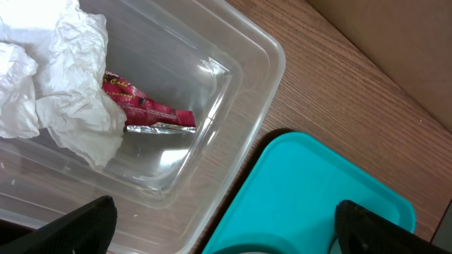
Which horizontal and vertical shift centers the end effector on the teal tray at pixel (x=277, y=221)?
2.7 in right and 7.1 in down in the gripper's frame.
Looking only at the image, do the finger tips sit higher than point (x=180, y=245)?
Yes.
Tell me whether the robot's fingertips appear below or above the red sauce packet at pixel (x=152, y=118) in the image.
In the image, the robot's fingertips are below the red sauce packet at pixel (x=152, y=118).
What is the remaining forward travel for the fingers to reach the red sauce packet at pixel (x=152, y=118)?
Around 5.1 in forward.
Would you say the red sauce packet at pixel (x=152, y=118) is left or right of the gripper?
Left, judging by the image.
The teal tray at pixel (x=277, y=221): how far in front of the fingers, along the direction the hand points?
About 6.0 in along the axis.
